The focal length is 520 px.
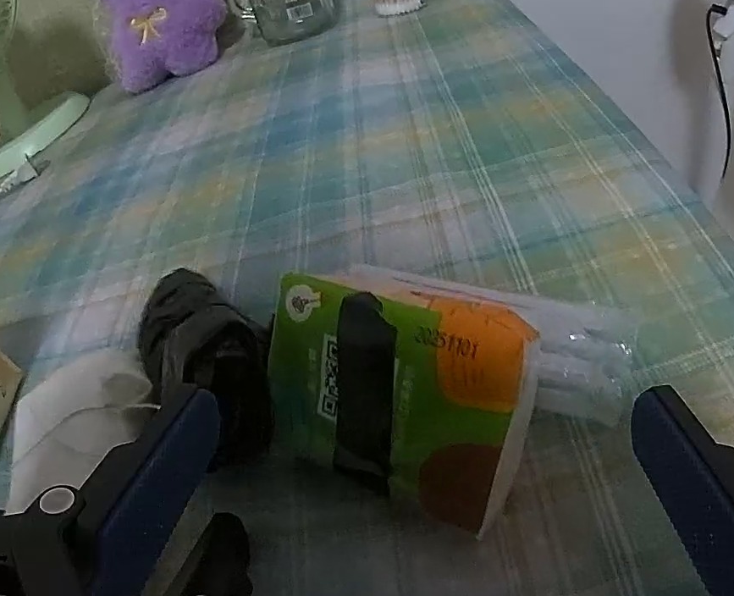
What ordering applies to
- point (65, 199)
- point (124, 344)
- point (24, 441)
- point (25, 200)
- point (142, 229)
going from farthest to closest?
point (25, 200) → point (65, 199) → point (142, 229) → point (124, 344) → point (24, 441)

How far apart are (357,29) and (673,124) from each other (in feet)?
1.74

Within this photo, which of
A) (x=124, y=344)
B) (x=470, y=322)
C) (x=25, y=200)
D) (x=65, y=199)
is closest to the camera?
(x=470, y=322)

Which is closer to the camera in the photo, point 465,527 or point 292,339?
point 465,527

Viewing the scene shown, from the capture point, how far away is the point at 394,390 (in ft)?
0.41

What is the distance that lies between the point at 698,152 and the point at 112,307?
845 mm

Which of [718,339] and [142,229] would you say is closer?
[718,339]

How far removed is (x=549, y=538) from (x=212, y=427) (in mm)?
90

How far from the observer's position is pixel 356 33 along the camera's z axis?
43.5cm

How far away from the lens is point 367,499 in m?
0.15

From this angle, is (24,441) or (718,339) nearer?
(718,339)

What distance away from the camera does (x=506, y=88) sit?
0.29m

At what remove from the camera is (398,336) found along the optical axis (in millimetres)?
124

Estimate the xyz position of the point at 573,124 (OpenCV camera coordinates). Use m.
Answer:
(0.107, -0.090, 0.247)

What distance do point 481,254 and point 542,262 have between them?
25mm

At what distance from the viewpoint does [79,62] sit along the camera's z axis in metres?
0.57

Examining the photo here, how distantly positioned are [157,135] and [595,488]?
404 millimetres

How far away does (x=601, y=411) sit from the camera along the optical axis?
143mm

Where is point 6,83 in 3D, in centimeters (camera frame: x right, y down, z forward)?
(-45.1, -24.2, 48.6)

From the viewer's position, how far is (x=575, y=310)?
0.17 metres

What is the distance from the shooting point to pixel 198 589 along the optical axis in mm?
110

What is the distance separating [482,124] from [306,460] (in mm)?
199

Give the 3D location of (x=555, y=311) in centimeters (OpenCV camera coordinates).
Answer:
(6.4, 0.5, 16.9)
